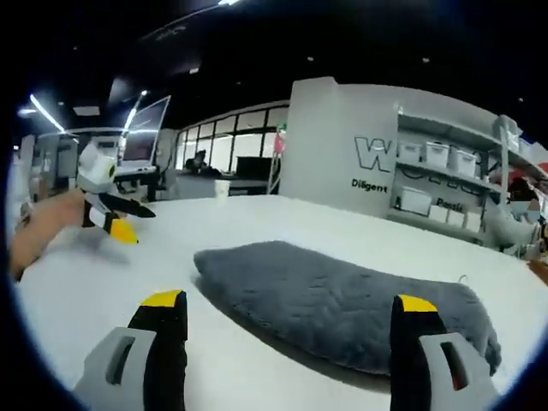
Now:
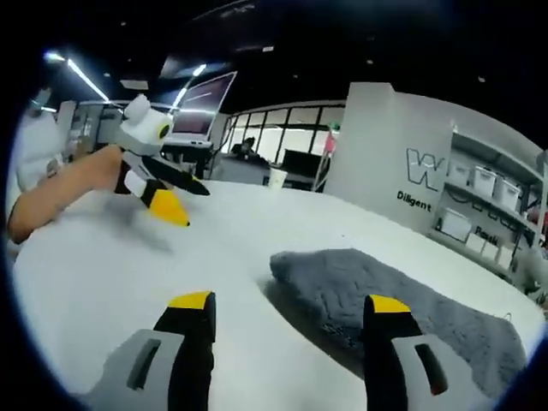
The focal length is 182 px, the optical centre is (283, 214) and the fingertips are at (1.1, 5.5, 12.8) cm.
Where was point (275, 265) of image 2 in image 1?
[197, 261]
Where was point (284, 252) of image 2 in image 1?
[206, 250]
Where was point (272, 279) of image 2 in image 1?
[198, 273]
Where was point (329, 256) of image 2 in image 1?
[247, 249]
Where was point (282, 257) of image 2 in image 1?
[202, 254]
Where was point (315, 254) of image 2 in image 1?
[234, 249]
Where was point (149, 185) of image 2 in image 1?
[107, 217]
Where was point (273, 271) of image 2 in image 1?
[197, 267]
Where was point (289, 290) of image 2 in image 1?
[208, 279]
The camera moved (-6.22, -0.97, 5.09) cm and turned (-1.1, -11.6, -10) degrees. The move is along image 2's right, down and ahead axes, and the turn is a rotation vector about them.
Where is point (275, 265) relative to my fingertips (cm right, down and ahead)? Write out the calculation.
In image 1: (197, 261)
Lens distortion: too large to triangulate
Depth by eye ≈ 17.0 cm
Right of the camera = (x − centre x) × depth / focal length = (275 − 283) × 17.0 / 182 = -0.7 cm
Down from the camera = (y − centre y) × depth / focal length = (265 − 214) × 17.0 / 182 = 4.8 cm
From the fingertips = (right, down, depth) − fingertips = (-0.7, 4.8, 17.0) − (1.1, 5.5, 12.8) = (-1.8, -0.7, 4.2) cm
Would closing now pinch that exact spot? no
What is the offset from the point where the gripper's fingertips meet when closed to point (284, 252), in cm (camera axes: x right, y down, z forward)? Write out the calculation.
In image 1: (206, 250)
Lens distortion: too large to triangulate
Depth by eye ≈ 18.0 cm
Right of the camera = (x − centre x) × depth / focal length = (284 − 283) × 18.0 / 182 = 0.1 cm
Down from the camera = (y − centre y) × depth / focal length = (252 − 214) × 18.0 / 182 = 3.8 cm
From the fingertips = (right, down, depth) − fingertips = (0.1, 3.8, 18.0) − (1.1, 5.5, 12.8) = (-1.0, -1.7, 5.2) cm
Would closing now pinch that exact spot? no
